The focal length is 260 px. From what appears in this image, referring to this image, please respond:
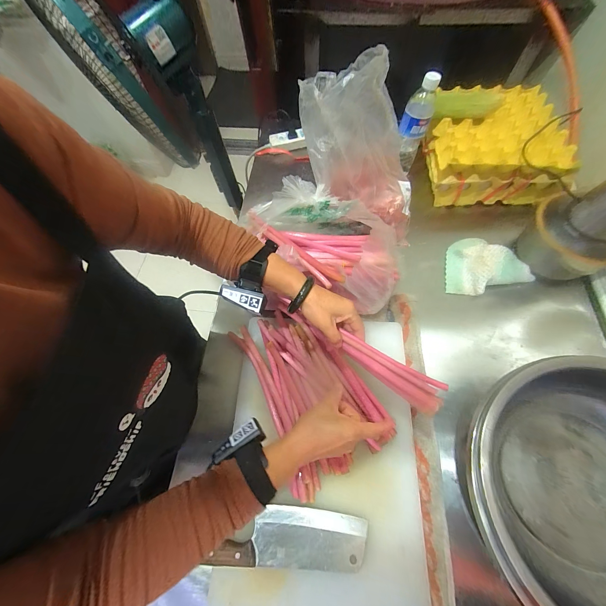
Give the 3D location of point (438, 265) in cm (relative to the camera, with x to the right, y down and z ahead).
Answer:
(31.7, -8.8, 60.1)

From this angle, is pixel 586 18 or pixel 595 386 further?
pixel 586 18

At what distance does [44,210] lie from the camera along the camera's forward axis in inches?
7.47

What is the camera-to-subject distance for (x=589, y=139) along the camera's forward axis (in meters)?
0.608

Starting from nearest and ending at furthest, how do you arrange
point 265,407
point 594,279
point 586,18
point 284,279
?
point 284,279, point 265,407, point 594,279, point 586,18

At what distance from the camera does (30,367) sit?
0.190 m

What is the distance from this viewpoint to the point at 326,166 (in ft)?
1.738

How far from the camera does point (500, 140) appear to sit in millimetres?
586

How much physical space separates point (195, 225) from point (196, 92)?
64.0 cm

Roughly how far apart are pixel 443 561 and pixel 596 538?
0.212 meters

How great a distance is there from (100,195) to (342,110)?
1.149 ft

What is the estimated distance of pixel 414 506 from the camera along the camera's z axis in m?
0.418

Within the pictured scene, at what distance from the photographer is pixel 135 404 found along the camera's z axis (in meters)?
0.270

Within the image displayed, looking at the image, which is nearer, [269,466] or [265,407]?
[269,466]

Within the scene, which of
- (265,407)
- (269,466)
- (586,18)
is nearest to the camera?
(269,466)

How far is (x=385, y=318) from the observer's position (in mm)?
547

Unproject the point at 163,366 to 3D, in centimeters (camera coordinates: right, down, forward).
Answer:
(-16.6, 7.6, 30.5)

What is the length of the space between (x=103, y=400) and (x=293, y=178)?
468mm

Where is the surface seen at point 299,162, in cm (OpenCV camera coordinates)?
(-1.1, -42.1, 76.5)

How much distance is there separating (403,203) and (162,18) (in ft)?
2.332

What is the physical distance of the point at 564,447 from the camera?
1.359 feet

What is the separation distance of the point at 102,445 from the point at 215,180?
95.1 centimetres

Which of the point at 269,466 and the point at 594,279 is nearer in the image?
the point at 269,466
